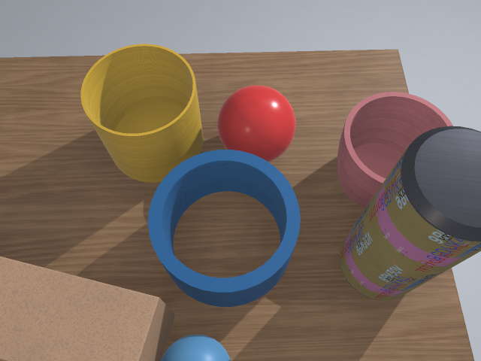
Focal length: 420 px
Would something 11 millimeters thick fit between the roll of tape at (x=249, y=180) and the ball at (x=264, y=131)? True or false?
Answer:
False.
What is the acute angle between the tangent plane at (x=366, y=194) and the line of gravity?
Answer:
Roughly 6 degrees.
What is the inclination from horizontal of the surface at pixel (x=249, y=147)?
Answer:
Roughly 66 degrees.
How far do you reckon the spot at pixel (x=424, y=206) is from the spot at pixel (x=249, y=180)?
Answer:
Roughly 141 millimeters.
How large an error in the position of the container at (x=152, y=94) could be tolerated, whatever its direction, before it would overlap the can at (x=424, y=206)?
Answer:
Roughly 124 millimeters.
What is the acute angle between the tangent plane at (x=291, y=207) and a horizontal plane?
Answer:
Roughly 0 degrees.
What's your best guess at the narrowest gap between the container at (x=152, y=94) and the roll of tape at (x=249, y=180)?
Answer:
Roughly 16 millimeters.
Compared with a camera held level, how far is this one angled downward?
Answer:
Roughly 64 degrees.
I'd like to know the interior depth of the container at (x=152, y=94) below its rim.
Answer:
Roughly 64 millimeters.
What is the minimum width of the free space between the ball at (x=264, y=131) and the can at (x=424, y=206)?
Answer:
Roughly 70 millimeters.
